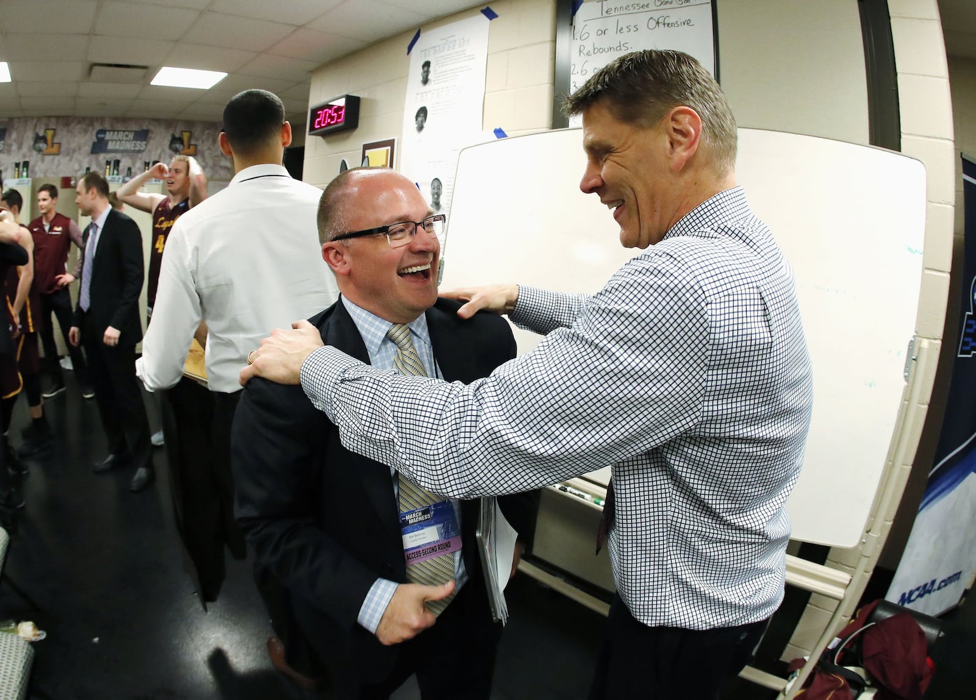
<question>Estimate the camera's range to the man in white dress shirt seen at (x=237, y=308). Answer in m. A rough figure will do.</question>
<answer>1.8 metres.</answer>
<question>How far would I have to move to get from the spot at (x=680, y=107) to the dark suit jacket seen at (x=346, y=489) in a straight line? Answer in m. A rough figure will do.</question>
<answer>0.9 metres.</answer>
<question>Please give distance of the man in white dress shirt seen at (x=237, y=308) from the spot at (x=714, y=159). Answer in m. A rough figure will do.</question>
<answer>1.4 metres.</answer>
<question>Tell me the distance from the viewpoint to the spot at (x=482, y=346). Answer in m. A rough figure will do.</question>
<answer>1.3 metres.</answer>
